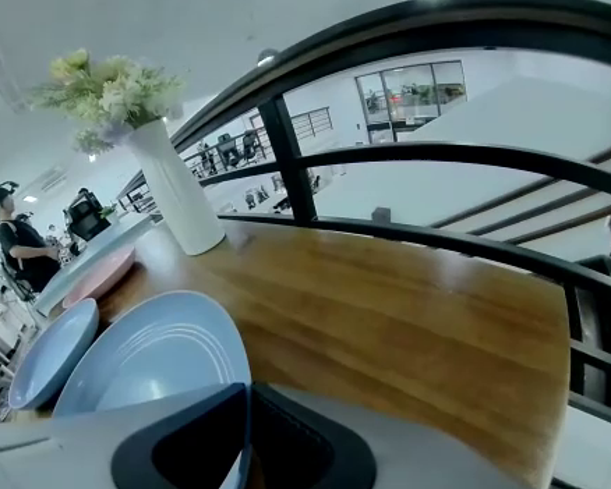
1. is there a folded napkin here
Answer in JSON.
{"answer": false}
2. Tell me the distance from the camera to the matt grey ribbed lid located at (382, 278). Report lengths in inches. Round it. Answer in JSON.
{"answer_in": null}
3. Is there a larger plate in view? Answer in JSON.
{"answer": true}
